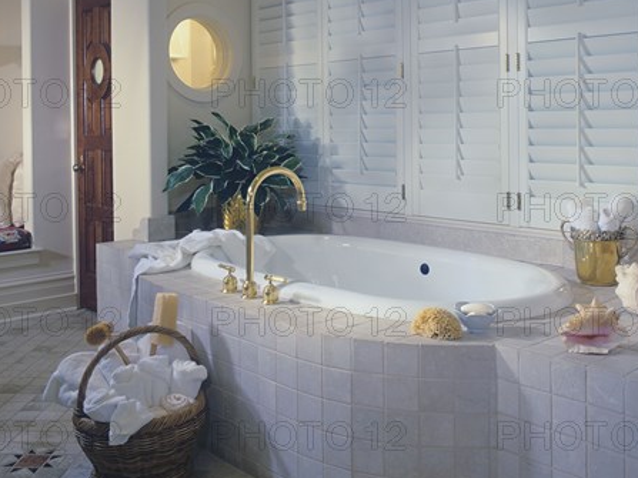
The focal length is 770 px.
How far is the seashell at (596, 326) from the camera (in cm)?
211.9
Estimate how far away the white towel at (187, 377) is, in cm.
249.8
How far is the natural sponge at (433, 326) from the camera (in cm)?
217.8
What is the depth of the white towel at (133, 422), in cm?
226.6
